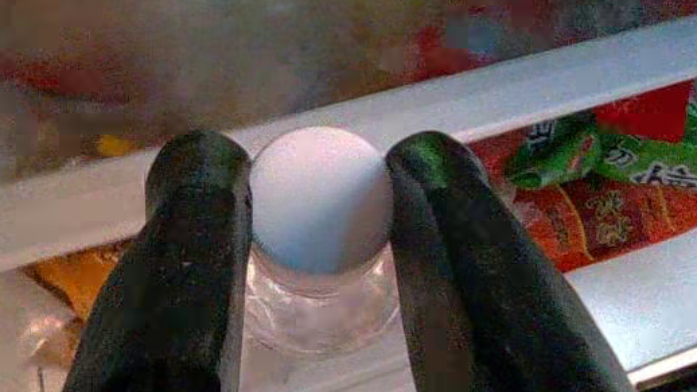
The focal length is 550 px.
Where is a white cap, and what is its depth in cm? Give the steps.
Position in the image: (320, 182)
Endpoints: (321, 127), (321, 274)
Size in pixels = 274 - 127 = 147 px
True size ≈ 2.6 cm
Distance = focal length × true size / size in pixels = 550 × 2.6 / 147 = 9.7 cm
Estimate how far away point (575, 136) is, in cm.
37.5
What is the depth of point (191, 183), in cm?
8.2
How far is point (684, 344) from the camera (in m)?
0.54
